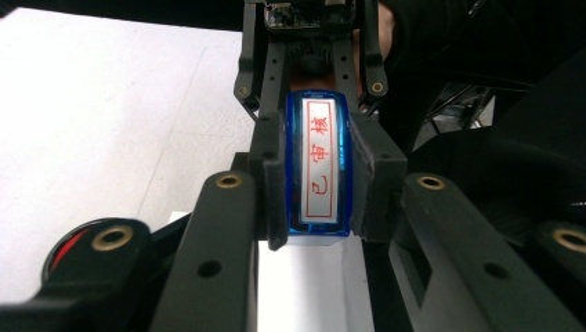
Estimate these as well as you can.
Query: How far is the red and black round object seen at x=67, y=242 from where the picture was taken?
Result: I'd say 228mm.
